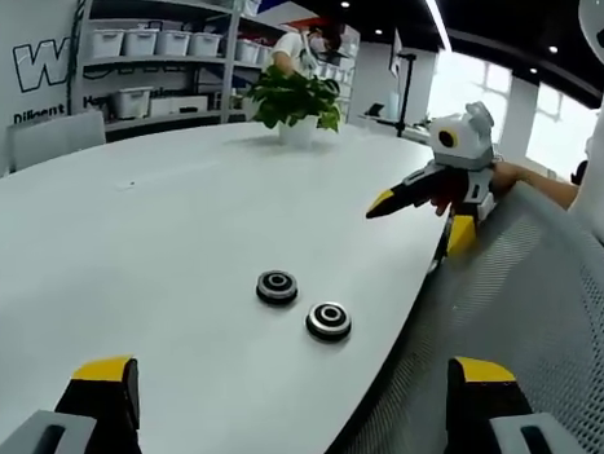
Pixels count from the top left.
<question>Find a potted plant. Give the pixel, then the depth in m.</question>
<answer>295,105, 0.909 metres</answer>
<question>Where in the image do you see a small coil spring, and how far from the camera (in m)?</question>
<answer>Not in this picture.</answer>
